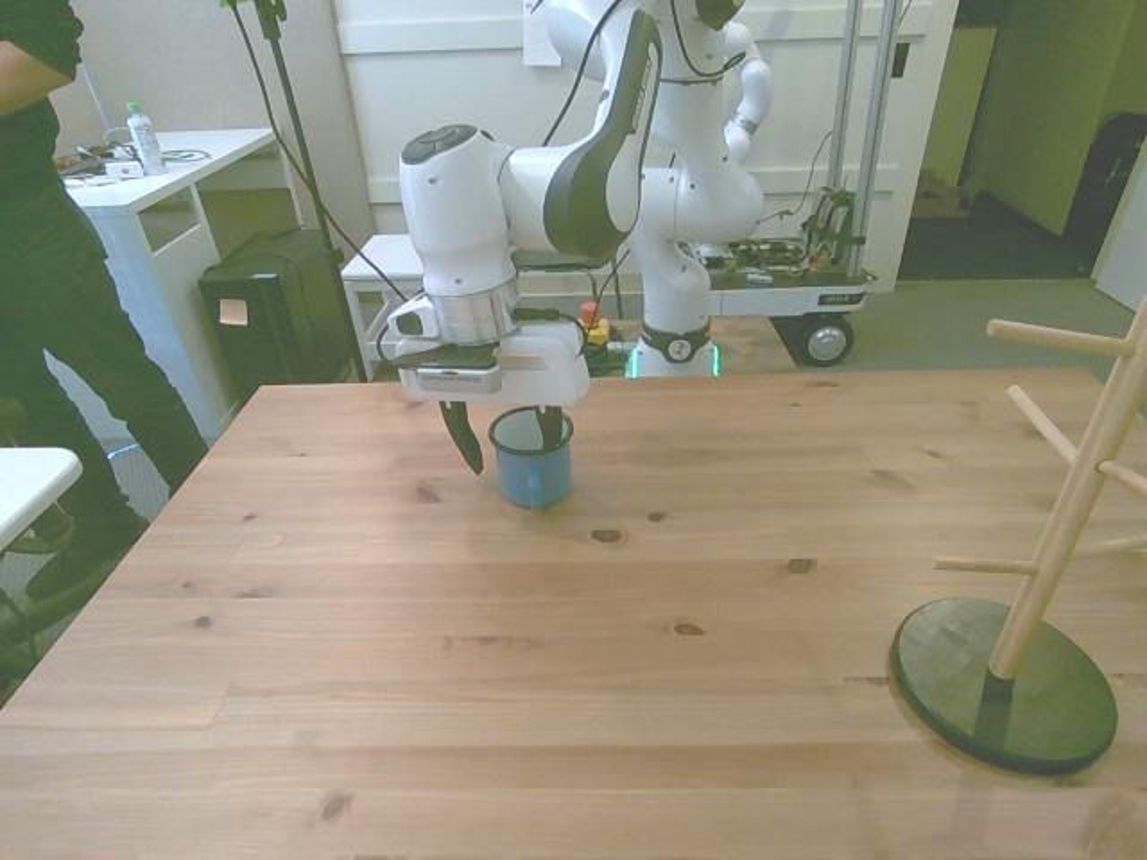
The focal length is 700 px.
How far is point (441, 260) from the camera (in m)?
0.618
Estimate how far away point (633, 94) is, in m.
0.645
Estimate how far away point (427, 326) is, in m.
0.667
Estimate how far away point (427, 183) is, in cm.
58.3
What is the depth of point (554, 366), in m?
0.666
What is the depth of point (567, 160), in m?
0.616
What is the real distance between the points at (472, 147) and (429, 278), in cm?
12.0
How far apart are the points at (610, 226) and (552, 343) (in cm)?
11.6
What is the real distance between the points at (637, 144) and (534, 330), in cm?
19.7
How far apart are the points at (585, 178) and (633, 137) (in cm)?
8.3
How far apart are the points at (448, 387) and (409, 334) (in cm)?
7.0
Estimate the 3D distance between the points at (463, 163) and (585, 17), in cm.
23.1
